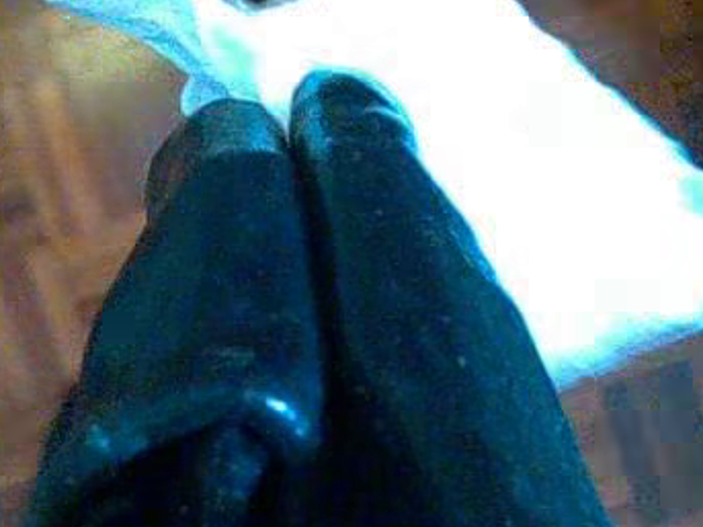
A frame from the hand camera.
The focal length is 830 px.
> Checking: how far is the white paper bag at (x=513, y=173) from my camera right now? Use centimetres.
11.8 centimetres.
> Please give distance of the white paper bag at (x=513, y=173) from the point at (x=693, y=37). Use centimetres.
63.2 centimetres.
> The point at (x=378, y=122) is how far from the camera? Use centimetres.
7.6 centimetres.
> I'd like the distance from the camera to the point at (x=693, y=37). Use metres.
0.675 metres.
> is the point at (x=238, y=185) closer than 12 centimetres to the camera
Yes.
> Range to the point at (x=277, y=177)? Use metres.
0.067 metres.
